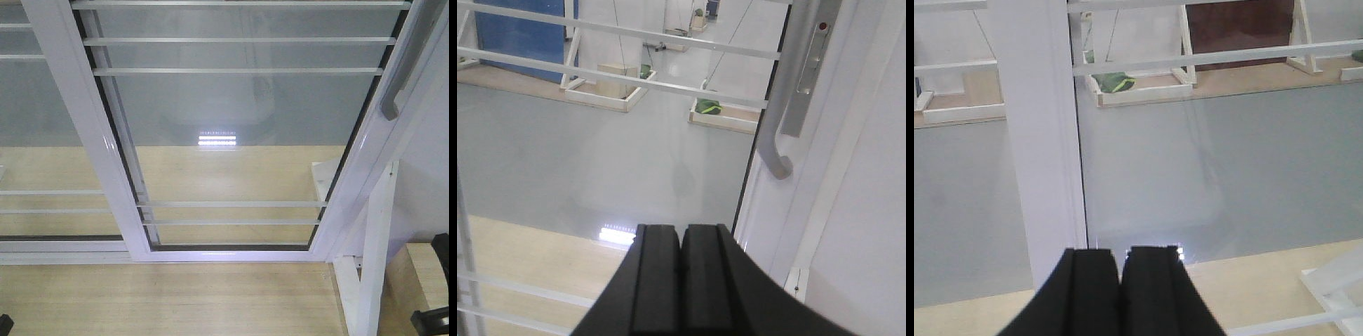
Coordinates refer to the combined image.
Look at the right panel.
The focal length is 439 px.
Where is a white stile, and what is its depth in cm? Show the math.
Location: (1036, 132)
Edge pixels: (1009, 130), (1077, 122)
Span in the image = sqrt((1077 - 1009)^2 + (130 - 122)^2) = 68 px
Real span: about 7.6 cm
Distance = focal length * real span / span in the image = 439 * 7.6 / 68 = 49.1 cm
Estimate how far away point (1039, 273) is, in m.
0.605
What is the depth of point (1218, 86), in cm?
53.7
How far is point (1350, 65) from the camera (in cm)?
55.7
